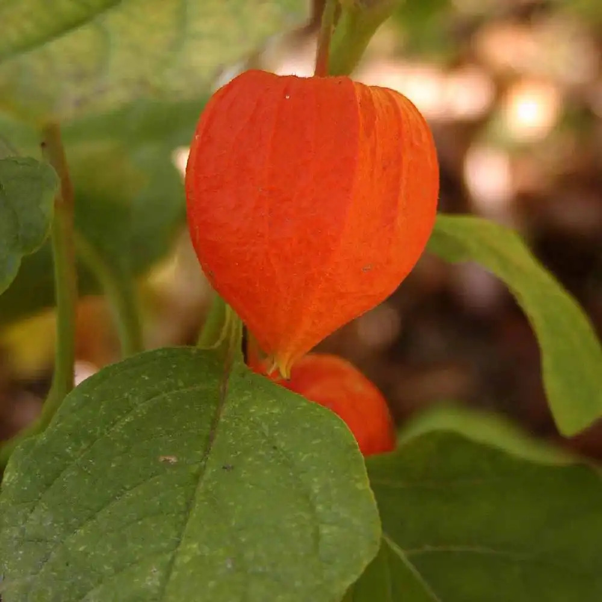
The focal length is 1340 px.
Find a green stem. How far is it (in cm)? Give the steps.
Pixel: (62, 277)
Opposite edges: (46, 426), (58, 125)
Span in the image = sqrt((58 - 46)**2 + (426 - 125)**2) = 301 px
True span ~ 6.0 cm
Depth = focal length * true span / span in the image = 1340 * 6.0 / 301 = 26.7 cm
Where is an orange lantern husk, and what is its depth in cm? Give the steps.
Pixel: (308, 203)
Opposite edges: (279, 369), (332, 77)
Span in the image = sqrt((332 - 279)**2 + (369 - 77)**2) = 297 px
True span ~ 4.9 cm
Depth = focal length * true span / span in the image = 1340 * 4.9 / 297 = 22.1 cm
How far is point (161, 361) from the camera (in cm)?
24.7
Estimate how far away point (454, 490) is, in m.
0.306
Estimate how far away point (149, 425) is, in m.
0.233
